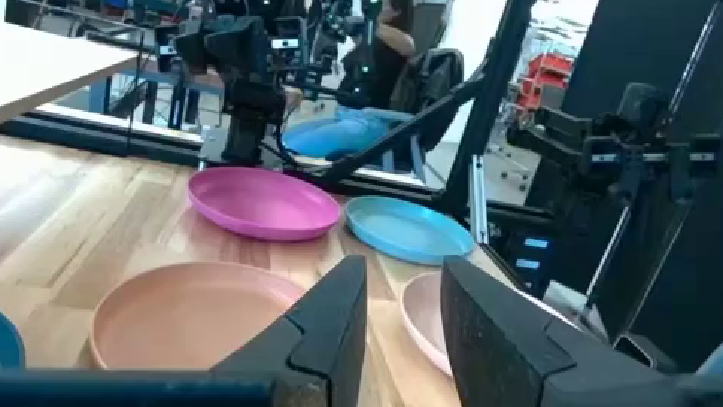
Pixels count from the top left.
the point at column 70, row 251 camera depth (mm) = 442
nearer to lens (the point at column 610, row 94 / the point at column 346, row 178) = point at column 346, row 178
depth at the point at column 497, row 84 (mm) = 764
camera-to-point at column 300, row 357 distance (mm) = 62
